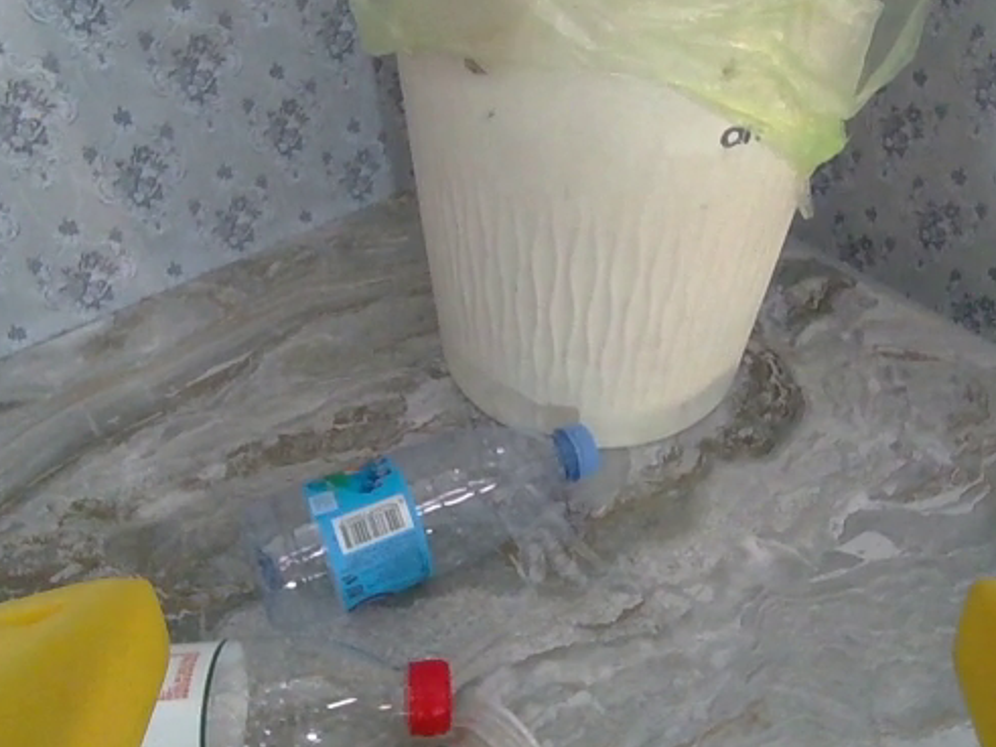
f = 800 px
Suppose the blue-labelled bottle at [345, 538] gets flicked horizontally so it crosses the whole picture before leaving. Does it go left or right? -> right
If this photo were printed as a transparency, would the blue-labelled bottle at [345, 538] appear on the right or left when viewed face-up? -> left
